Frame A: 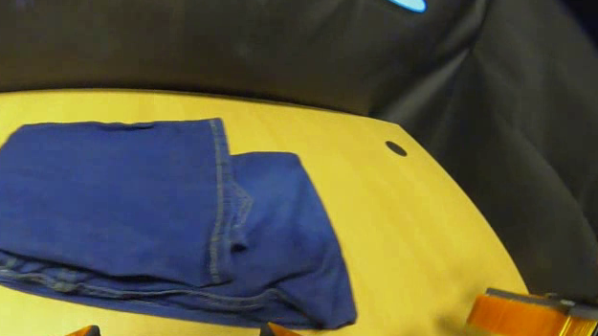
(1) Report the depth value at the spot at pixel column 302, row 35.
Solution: about 49.9 cm
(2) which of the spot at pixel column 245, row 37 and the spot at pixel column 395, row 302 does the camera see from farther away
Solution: the spot at pixel column 245, row 37
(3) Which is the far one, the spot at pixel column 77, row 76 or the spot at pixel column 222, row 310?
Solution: the spot at pixel column 77, row 76
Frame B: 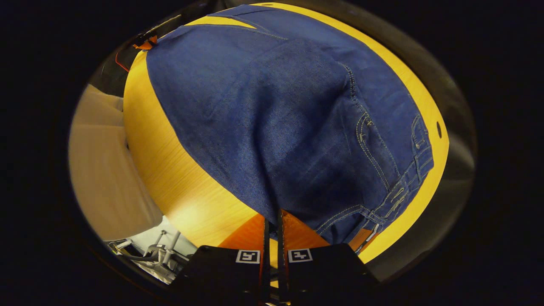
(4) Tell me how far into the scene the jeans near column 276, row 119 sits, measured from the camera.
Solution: about 12.8 cm
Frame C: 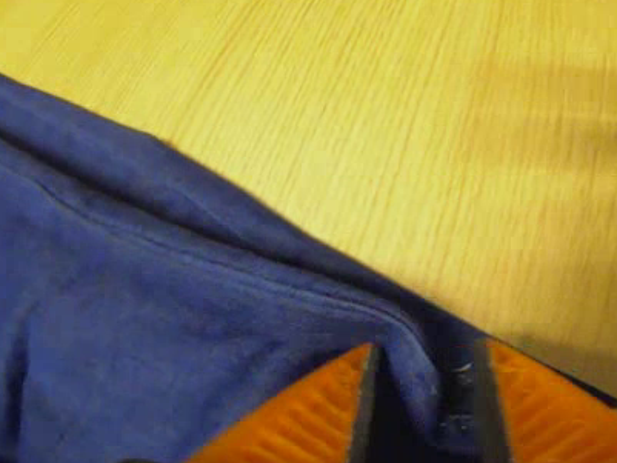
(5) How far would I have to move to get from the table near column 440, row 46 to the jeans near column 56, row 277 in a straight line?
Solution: about 20.6 cm
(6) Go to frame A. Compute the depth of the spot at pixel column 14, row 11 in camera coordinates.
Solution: about 25.0 cm
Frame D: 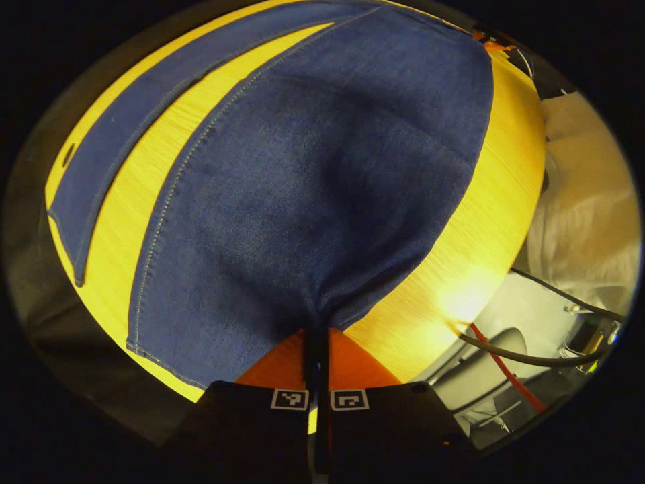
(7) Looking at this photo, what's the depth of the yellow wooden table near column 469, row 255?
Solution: about 13.4 cm
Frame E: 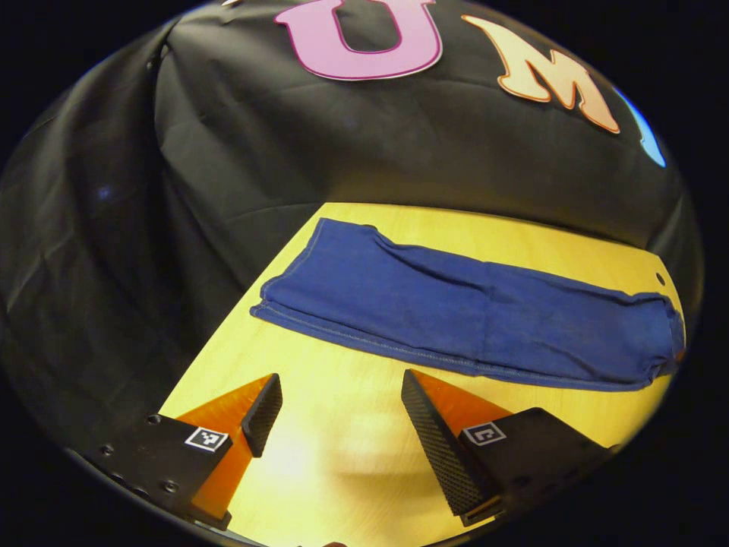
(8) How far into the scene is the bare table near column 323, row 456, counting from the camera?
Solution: about 15.5 cm
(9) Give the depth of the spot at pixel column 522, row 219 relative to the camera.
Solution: about 43.1 cm
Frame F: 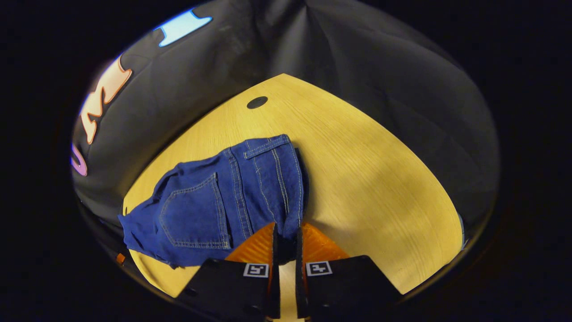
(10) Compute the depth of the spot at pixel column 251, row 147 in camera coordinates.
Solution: about 18.8 cm
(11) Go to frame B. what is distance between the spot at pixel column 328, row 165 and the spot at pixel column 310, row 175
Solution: about 2.3 cm
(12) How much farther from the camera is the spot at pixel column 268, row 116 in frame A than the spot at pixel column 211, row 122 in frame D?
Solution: 38.6 cm
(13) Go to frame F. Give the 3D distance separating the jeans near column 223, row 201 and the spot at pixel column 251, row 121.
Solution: about 16.2 cm
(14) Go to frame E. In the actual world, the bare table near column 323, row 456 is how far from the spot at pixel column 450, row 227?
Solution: about 42.7 cm
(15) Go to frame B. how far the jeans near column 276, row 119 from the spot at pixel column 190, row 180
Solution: about 12.9 cm
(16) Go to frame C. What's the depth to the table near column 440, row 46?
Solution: about 19.2 cm
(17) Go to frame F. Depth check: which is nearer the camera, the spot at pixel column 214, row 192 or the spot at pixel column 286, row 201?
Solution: the spot at pixel column 286, row 201
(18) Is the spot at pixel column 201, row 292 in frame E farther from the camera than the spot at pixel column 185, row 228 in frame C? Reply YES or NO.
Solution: YES
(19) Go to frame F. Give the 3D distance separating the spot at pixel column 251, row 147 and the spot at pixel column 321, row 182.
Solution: about 10.5 cm
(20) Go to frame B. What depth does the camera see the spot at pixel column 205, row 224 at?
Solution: about 15.1 cm
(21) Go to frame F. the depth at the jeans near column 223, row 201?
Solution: about 16.4 cm
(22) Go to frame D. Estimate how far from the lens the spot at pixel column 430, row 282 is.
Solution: about 13.5 cm
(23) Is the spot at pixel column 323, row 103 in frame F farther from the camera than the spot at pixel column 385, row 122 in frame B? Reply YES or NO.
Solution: YES
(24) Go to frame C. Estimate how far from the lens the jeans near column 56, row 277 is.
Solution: about 19.9 cm
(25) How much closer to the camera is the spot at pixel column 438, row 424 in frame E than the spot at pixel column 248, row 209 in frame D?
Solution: 4.7 cm
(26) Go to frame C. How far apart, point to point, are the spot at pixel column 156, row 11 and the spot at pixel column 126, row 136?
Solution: about 8.1 cm
